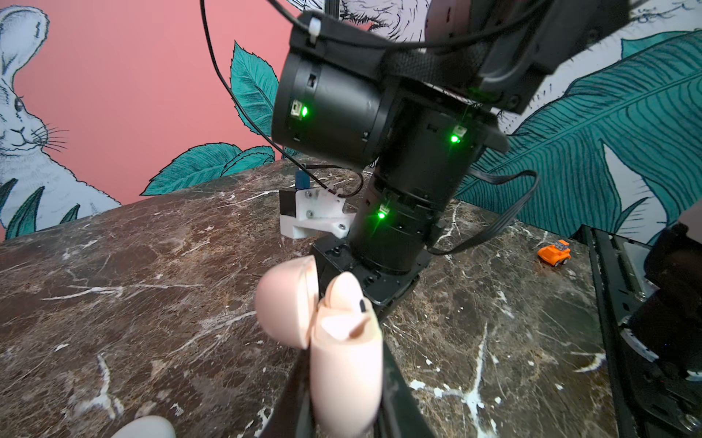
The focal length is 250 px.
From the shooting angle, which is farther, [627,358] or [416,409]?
[627,358]

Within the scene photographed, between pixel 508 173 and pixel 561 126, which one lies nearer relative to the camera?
pixel 561 126

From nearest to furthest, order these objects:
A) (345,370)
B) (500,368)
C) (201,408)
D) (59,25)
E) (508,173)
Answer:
1. (345,370)
2. (201,408)
3. (500,368)
4. (59,25)
5. (508,173)

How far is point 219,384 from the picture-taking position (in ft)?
0.751

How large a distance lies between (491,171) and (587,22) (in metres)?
0.573

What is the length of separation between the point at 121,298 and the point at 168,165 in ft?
1.061

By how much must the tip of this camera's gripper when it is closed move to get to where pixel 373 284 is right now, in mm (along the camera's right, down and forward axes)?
(21, -5, 72)

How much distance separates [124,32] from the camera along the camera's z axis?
41.6 centimetres

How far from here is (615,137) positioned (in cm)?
46.0

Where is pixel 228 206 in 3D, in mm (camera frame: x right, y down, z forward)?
(-226, -9, 485)

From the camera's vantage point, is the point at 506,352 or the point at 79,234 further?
the point at 79,234

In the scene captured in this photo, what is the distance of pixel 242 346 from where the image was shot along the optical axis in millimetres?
261

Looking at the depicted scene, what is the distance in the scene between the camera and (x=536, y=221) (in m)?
0.581

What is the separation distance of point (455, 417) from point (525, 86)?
0.254m

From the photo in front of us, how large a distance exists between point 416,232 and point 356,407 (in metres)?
0.118

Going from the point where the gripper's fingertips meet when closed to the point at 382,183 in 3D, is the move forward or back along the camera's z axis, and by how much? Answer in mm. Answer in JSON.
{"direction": "forward", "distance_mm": 73}

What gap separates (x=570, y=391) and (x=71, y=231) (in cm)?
68.5

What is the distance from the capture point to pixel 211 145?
59.2cm

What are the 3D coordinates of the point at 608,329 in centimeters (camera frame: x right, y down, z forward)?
(33.7, 14.1, 31.4)

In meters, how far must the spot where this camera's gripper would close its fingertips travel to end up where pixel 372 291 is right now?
0.070

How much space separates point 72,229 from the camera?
0.390 metres

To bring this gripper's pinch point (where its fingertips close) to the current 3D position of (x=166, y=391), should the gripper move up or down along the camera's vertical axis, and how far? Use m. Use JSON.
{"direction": "down", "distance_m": 0.101}

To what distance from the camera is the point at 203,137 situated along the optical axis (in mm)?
571

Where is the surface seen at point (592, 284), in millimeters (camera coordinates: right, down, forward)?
(387, 107, 382)

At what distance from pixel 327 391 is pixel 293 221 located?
181 millimetres

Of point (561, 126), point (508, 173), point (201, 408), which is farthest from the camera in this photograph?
point (508, 173)

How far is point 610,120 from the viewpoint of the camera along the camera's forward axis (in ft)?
1.497
